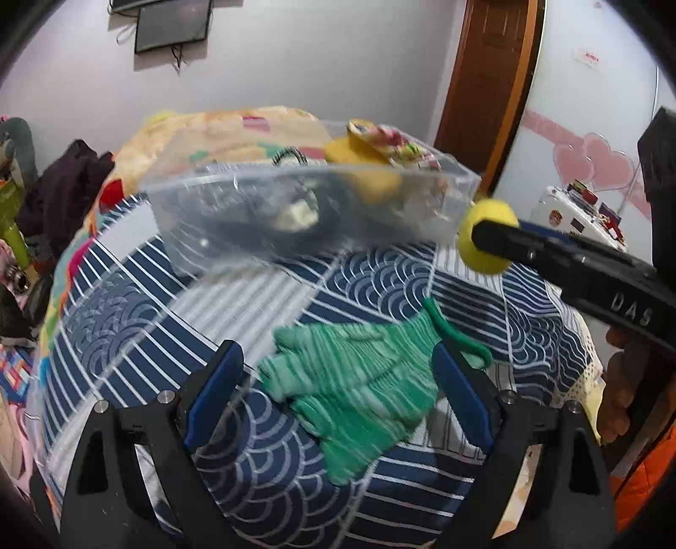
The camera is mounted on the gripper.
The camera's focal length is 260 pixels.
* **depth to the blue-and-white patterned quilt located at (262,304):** 155 millimeters
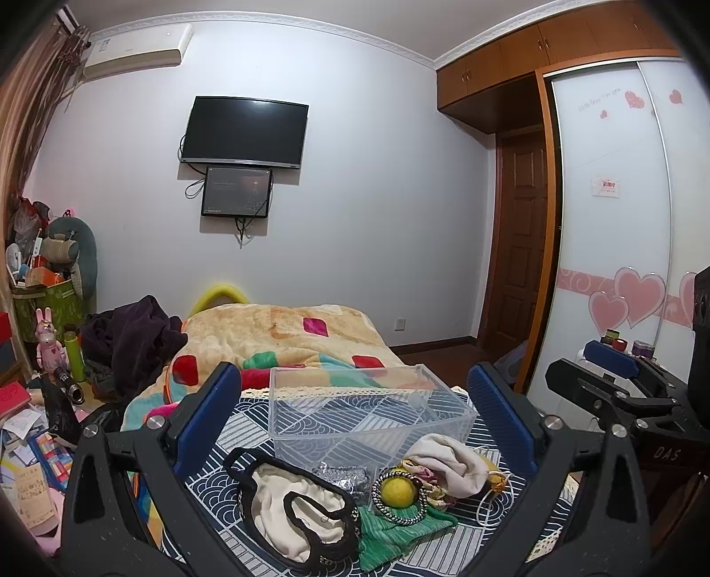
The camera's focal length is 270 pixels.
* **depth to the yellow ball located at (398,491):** 214 millimeters
